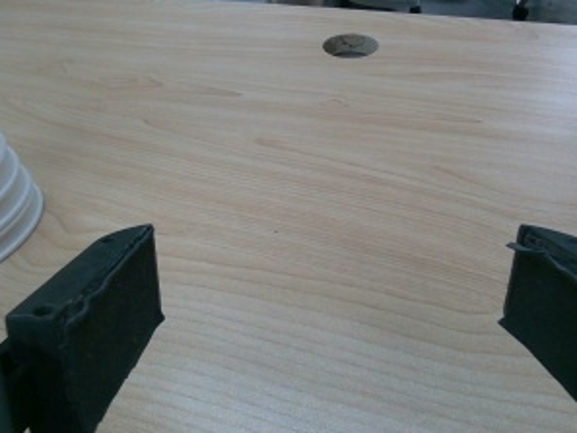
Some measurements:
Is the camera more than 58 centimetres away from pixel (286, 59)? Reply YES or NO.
NO
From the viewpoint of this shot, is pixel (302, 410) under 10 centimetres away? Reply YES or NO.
NO
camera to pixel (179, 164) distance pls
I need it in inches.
about 10.7 inches
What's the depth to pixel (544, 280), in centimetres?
about 8.1 centimetres
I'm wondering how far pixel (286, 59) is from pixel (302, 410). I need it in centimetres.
about 29.4 centimetres
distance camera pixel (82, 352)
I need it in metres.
about 0.065 metres
